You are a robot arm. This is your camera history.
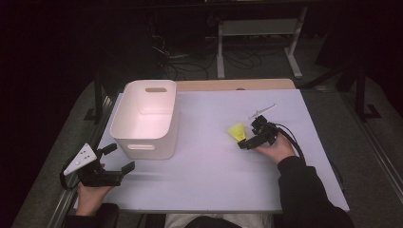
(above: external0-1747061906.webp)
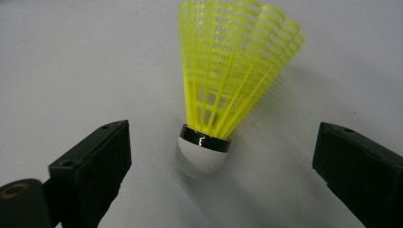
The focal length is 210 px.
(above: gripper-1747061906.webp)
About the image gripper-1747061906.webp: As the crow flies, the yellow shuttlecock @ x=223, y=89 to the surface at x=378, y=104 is 9.0 cm.
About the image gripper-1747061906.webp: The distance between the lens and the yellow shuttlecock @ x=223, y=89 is 9.3 cm.
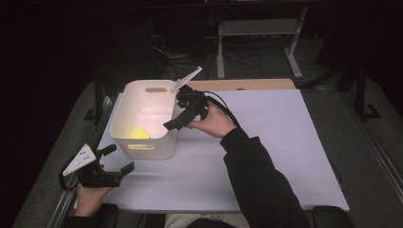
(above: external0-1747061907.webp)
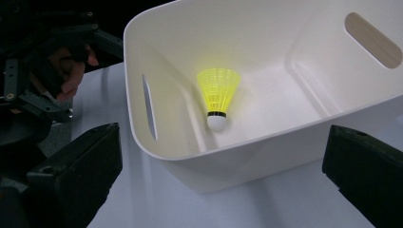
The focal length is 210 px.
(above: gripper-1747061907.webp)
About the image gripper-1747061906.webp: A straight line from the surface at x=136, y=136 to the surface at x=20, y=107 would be 10.1 cm long.
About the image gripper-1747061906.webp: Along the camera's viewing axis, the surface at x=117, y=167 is 7.6 cm out.
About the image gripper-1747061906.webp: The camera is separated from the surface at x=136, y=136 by 13.1 cm.
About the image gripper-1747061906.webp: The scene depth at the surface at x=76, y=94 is 15.0 cm.
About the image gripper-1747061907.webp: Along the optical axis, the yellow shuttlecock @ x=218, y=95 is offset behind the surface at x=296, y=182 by 4.2 cm.
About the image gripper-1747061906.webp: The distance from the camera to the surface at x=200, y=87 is 9.7 cm.
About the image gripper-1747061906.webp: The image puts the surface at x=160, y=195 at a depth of 11.6 cm.
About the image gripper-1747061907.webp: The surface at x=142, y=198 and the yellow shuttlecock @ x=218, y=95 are 17.1 cm apart.
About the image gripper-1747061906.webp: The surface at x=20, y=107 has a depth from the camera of 15.5 cm.
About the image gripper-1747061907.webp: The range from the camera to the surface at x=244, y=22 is 27.6 cm.
